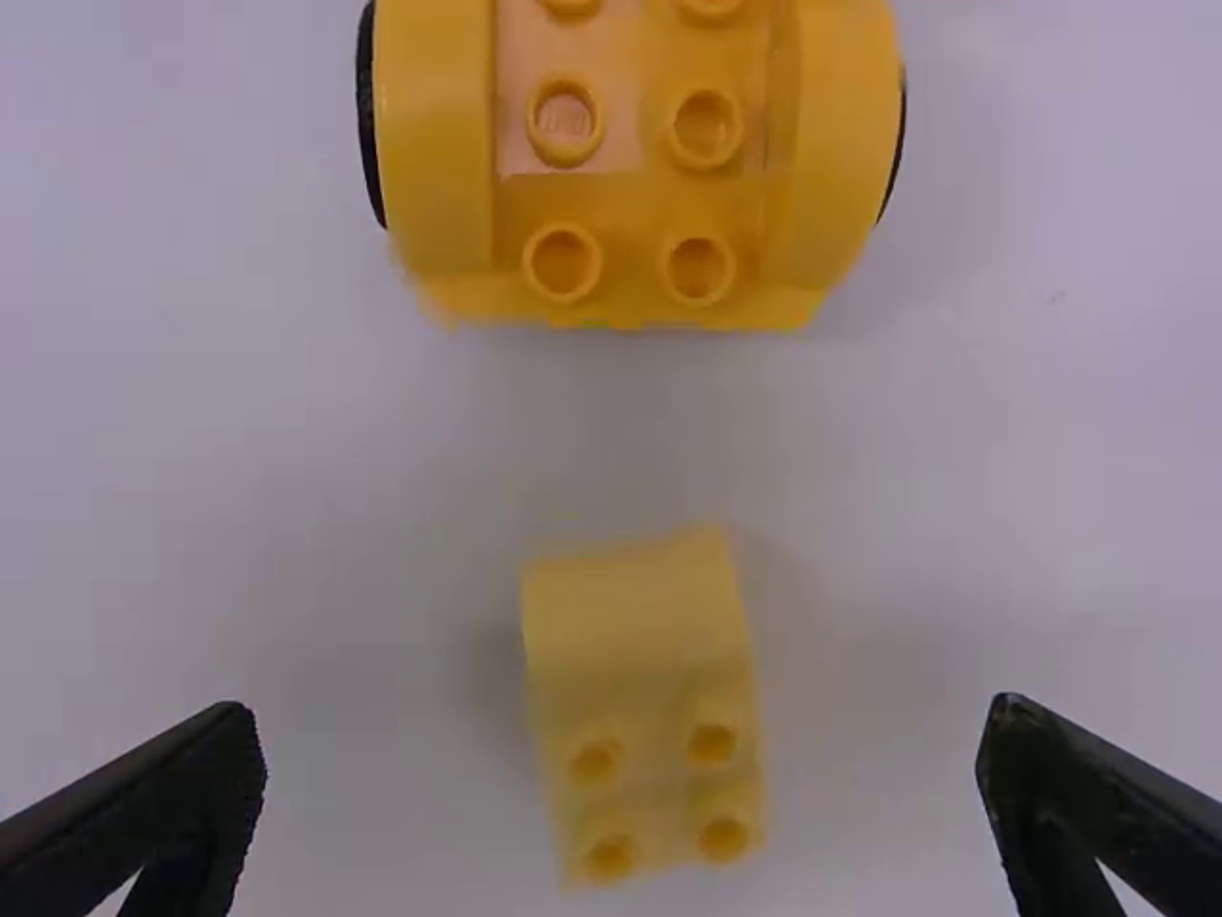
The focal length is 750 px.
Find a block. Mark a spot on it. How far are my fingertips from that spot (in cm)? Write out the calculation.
Where the fingertips would meet: at (618, 742), depth ≈ 9.5 cm
Block: at (634, 629), depth ≈ 10.3 cm
Forward = object depth - fingertip depth = 10.3 - 9.5 = 0.8 cm
Right of the fingertips ≈ 0.2 cm
Down from the fingertips ≈ -1.3 cm
Total distance = √(forward² + right² + down²) = √(0.8² + 0.2² + (-1.3)²) = 1.5 cm
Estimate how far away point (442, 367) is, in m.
0.112
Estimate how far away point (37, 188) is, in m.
0.102
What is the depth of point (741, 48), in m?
0.083
